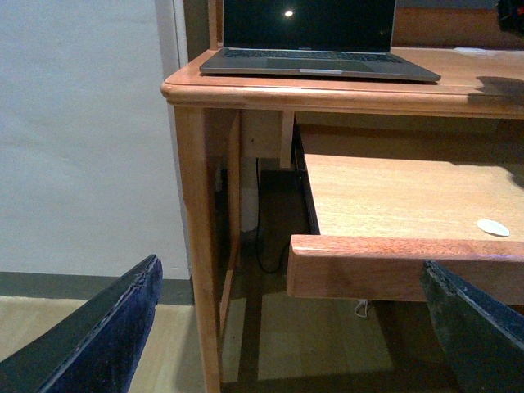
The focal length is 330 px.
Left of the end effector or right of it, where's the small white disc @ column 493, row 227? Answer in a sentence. To center on the small white disc @ column 493, row 227, the arm must translate right.
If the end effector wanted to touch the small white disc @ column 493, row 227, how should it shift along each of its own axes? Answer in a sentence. Using the gripper's own axes, the move from the fingertips to the small white disc @ column 493, row 227 is 0.193 metres to the right, 0.092 metres down and 0.155 metres forward.
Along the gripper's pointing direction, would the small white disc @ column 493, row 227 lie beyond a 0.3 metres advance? nope
